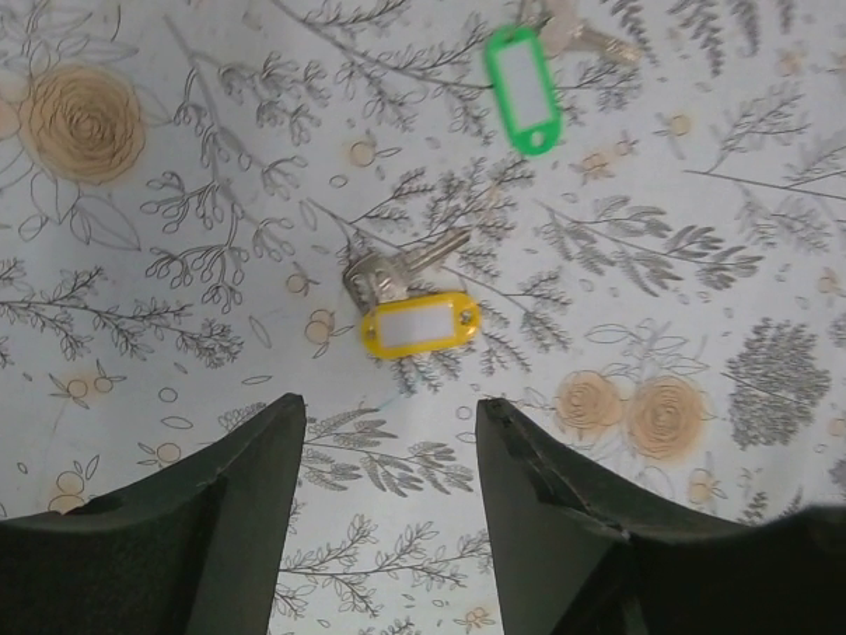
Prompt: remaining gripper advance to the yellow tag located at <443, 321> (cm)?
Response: Looks like 6.4 cm.

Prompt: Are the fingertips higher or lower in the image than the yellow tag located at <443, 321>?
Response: The fingertips are lower in the image.

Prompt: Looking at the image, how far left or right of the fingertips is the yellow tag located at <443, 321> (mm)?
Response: It's 21 mm right.

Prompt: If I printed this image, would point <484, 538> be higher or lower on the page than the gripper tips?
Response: In the image, point <484, 538> appears lower than the gripper tips.

